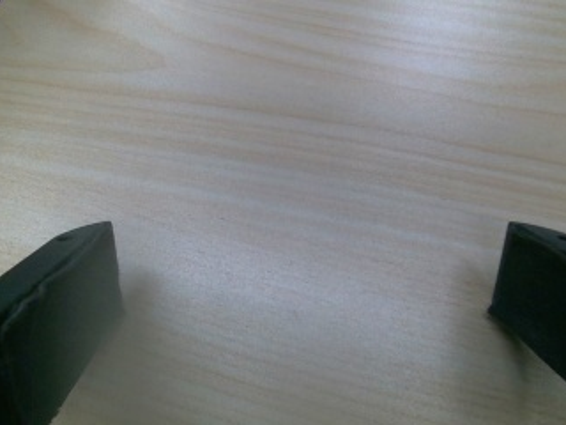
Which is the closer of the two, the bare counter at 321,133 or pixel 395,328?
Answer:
Pixel 395,328 sits closer.
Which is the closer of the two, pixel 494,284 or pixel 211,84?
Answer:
Pixel 494,284 sits closer.
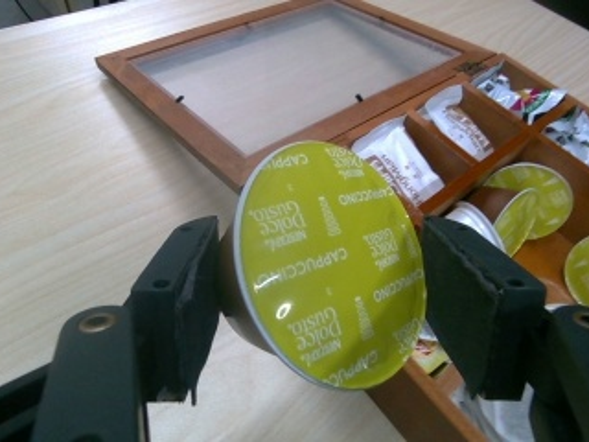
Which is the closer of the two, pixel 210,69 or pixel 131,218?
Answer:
Pixel 131,218 sits closer.
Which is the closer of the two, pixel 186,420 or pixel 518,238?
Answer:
Pixel 186,420 sits closer.
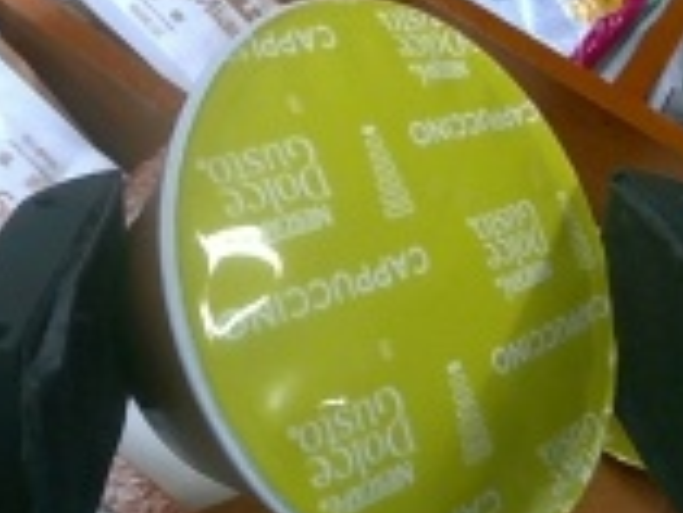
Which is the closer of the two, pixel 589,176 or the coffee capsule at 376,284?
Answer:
The coffee capsule at 376,284 sits closer.
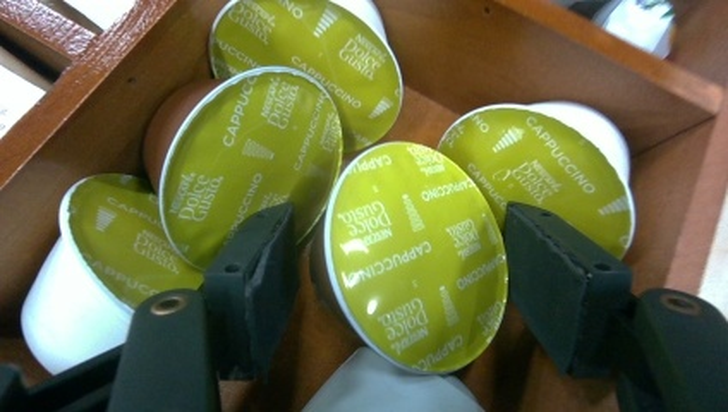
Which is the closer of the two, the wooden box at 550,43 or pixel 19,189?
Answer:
Pixel 19,189 sits closer.
